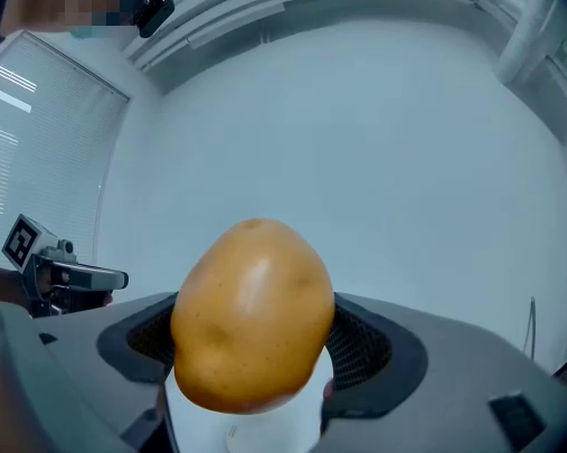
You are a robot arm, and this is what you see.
lens-to-surface at 113,255 distance (inches): 33.5
the surface at 242,214 depth estimate (inches): 30.6
camera depth of the surface at 202,168 (inches): 34.6
the surface at 110,176 depth from viewpoint (inches): 31.9
nearest to cam (the surface at 192,163|the surface at 182,77): surface at 192,163
camera-to-surface at 319,162 distance (inches): 28.3
true distance the surface at 319,162 to the surface at 182,77 (inches): 68.2
range the surface at 202,168 to the surface at 242,214 (inches): 16.0
